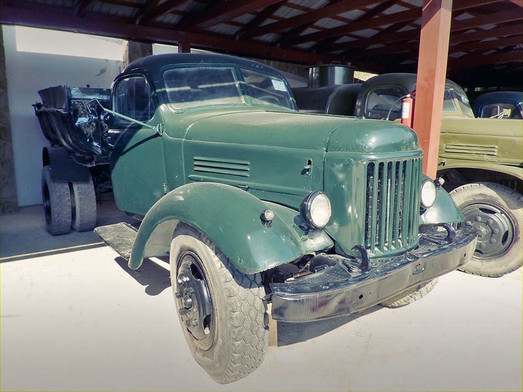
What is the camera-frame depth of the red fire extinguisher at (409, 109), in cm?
446.5
